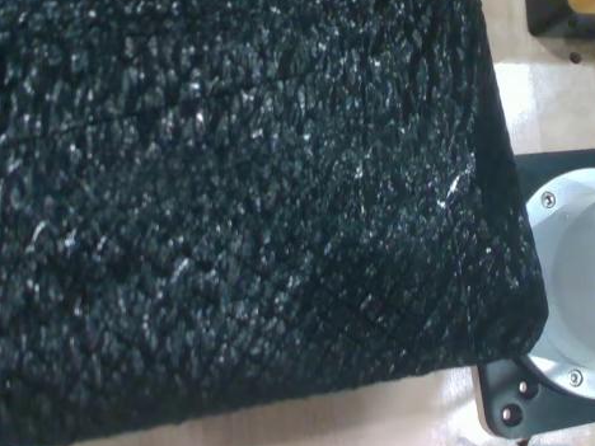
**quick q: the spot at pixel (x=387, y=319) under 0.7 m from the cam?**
yep

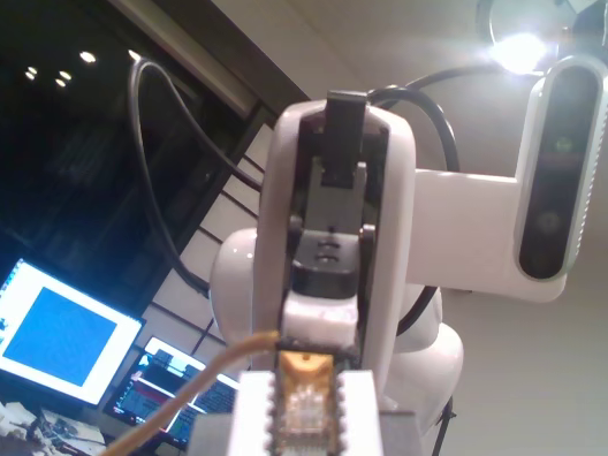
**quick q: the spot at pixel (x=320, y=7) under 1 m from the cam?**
nope

